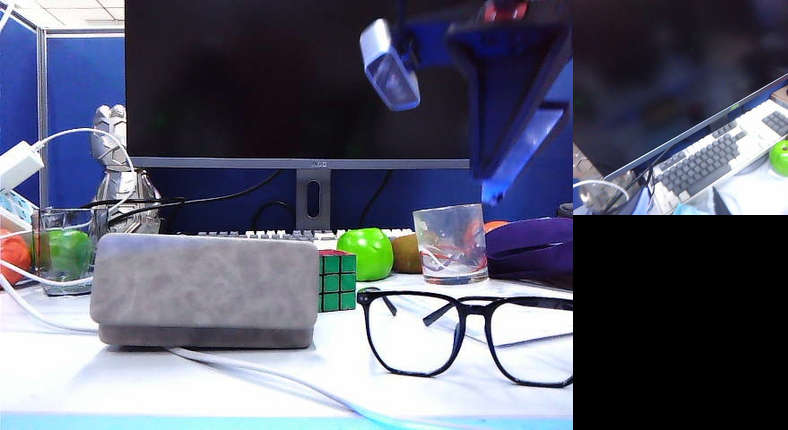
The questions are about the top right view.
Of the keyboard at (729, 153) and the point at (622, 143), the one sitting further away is the keyboard at (729, 153).
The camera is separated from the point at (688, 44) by 338 mm.
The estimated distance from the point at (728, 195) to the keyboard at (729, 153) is 102 mm.
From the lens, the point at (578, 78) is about 297 mm away.
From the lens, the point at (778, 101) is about 666 mm away.
